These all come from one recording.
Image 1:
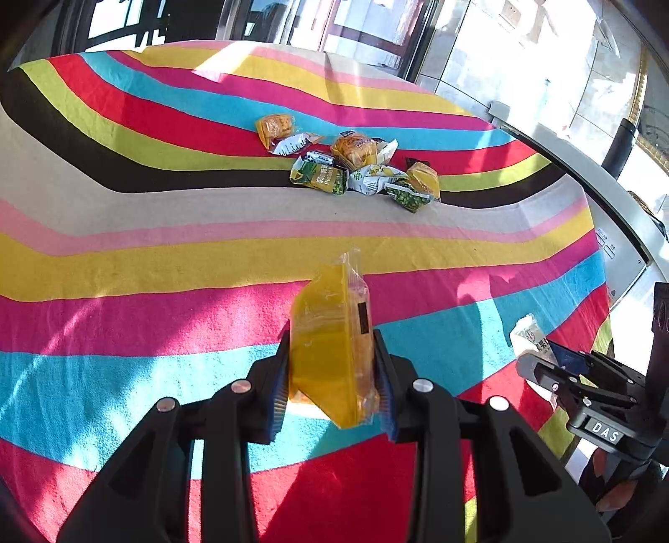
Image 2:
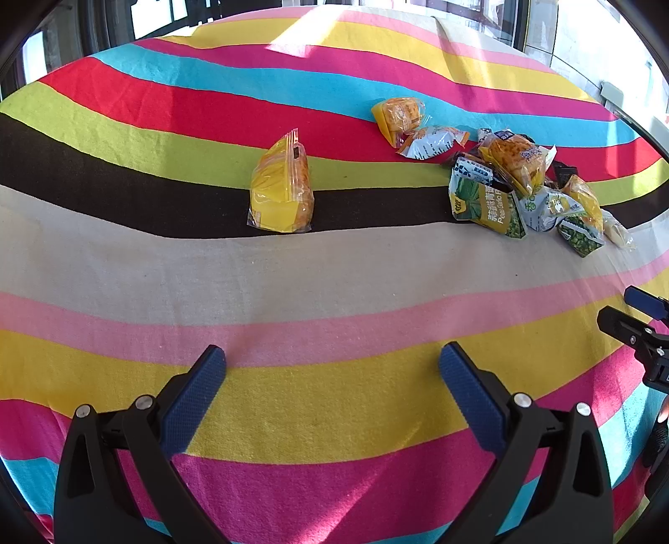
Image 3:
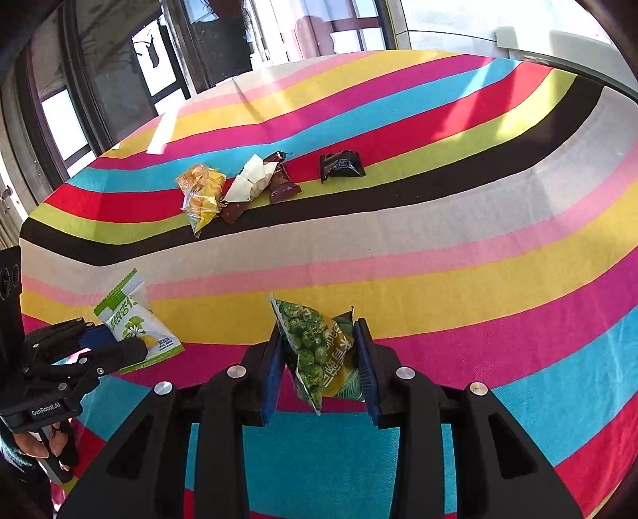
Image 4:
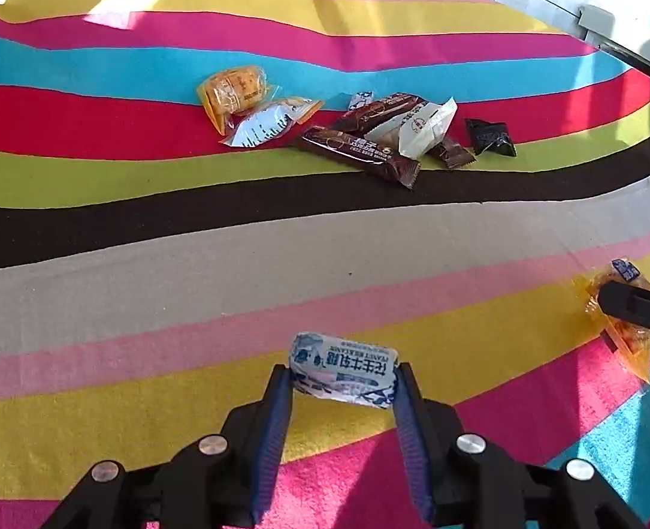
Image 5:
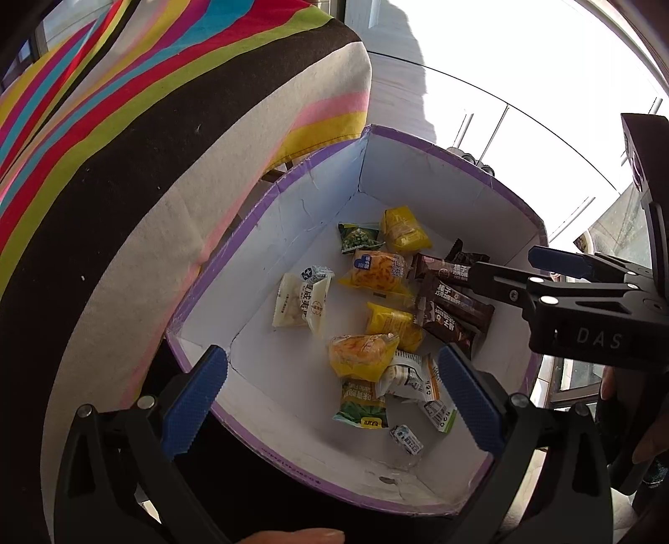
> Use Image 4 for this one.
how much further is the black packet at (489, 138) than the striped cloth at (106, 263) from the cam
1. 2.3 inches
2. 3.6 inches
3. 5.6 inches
3
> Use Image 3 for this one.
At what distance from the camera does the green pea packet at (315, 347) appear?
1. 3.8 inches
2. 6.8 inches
1
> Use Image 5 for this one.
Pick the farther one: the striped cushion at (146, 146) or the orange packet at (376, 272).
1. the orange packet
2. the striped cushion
1
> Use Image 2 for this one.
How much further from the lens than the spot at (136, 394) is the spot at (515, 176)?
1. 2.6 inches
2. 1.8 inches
1
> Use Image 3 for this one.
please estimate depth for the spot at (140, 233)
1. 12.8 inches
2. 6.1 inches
1
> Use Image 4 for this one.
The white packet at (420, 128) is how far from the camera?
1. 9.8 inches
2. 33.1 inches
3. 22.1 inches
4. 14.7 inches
1
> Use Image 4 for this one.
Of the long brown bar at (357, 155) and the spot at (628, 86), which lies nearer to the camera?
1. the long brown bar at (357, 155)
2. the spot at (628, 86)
1
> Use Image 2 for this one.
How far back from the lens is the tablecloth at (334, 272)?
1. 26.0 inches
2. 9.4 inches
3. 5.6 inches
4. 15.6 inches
3
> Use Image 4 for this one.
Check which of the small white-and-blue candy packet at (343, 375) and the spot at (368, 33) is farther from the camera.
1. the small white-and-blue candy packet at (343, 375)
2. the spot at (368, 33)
2
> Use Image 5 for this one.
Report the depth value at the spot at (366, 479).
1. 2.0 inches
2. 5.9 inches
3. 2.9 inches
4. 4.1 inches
2
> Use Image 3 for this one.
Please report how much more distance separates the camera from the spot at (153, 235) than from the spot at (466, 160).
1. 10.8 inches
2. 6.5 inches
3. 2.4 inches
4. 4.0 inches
4
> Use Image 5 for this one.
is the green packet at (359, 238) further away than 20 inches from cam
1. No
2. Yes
1
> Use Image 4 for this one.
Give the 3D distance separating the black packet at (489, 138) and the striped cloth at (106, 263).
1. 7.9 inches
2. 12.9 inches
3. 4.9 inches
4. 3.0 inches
2
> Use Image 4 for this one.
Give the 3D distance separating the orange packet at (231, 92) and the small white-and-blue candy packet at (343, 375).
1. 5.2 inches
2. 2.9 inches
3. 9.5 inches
3
